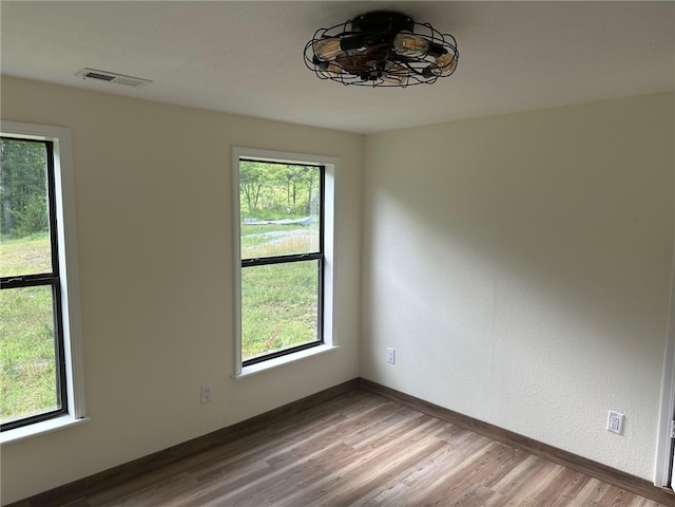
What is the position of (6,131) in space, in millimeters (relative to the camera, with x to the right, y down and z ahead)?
(-1507, -555, 2156)

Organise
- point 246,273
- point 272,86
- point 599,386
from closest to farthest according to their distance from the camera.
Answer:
point 272,86 → point 599,386 → point 246,273

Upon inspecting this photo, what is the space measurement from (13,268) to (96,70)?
1.06m

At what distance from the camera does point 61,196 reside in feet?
7.70

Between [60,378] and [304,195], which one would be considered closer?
[60,378]

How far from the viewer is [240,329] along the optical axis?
10.5ft

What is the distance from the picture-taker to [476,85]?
226 centimetres

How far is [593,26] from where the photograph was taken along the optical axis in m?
1.52

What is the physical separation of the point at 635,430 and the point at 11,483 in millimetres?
3274

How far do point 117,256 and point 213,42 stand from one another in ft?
4.56

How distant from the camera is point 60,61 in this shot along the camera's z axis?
1925 millimetres

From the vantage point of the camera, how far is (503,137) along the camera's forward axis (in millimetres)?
3023

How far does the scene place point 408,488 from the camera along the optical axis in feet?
8.78

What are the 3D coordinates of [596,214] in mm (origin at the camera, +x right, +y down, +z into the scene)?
(1469, -218, 2684)

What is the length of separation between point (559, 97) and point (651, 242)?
2.98 ft

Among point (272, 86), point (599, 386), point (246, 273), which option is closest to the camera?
point (272, 86)

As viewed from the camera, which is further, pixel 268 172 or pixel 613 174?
pixel 268 172

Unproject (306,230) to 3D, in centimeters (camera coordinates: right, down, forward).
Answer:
(-24, -18, 367)

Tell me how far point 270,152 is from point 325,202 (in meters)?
0.69

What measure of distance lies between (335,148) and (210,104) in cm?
118

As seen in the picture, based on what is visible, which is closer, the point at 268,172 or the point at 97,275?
the point at 97,275

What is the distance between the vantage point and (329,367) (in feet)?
12.5

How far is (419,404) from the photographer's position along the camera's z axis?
3.65 meters
